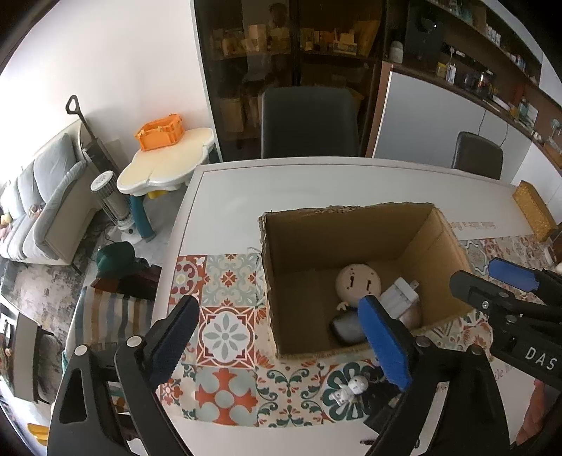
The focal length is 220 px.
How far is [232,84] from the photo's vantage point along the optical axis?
2.803 ft

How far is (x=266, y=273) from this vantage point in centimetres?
18.6

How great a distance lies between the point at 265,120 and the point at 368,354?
771 mm

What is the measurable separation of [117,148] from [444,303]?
2.02 m

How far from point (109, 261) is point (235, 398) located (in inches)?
12.47

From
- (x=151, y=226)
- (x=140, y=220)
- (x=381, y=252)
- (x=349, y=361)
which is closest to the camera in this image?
(x=349, y=361)

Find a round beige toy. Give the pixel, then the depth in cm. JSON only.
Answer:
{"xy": [358, 282], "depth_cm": 29.2}

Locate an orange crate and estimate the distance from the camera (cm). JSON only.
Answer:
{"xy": [162, 132], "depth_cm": 105.0}

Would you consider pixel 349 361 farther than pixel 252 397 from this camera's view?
Yes

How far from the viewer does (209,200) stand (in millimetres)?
464

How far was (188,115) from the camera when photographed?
1.18 m

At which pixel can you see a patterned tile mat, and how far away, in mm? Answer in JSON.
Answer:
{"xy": [228, 316], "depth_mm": 312}

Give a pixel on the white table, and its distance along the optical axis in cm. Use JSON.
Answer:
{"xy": [316, 186], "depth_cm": 47.7}

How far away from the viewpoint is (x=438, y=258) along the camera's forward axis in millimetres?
232

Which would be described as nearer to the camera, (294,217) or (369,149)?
(294,217)

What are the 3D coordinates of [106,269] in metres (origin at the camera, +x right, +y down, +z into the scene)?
(-0.316, 0.056, 0.300)

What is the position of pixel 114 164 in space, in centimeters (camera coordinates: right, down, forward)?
(-127.0, -57.1, 123.7)

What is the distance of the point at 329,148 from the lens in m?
0.79

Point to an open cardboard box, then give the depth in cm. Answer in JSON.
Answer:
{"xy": [453, 242], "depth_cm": 20.2}

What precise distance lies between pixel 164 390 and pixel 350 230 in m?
0.36

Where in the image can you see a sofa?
(39, 210)

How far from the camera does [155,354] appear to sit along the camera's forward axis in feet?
0.21

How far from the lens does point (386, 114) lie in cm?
80.5
